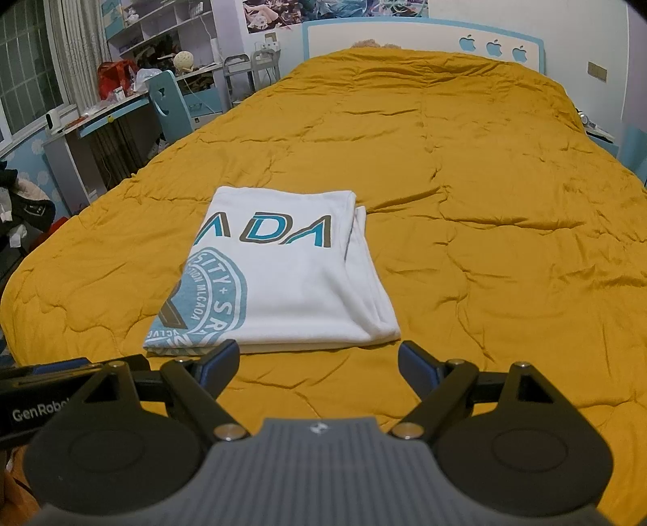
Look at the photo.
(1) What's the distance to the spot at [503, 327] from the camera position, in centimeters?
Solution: approx. 25.7 cm
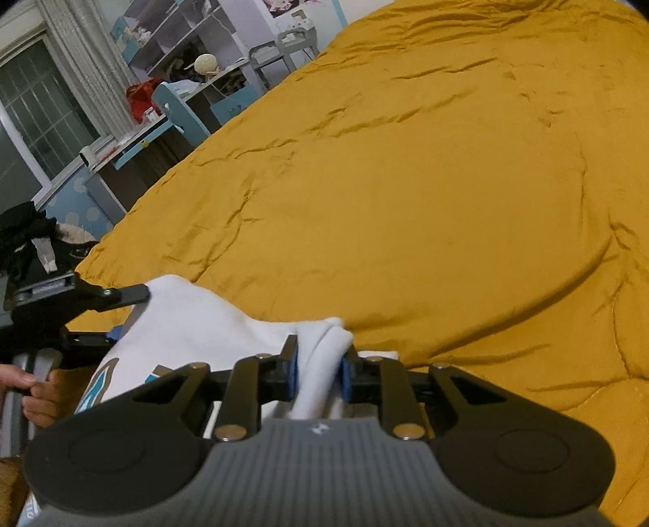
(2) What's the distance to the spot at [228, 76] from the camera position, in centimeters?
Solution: approx. 148.2 cm
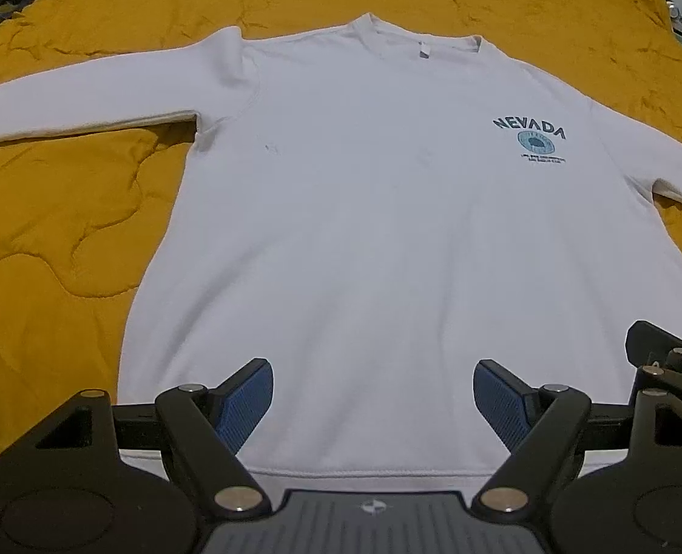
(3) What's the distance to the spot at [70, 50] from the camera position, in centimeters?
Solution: approx. 49.3 cm
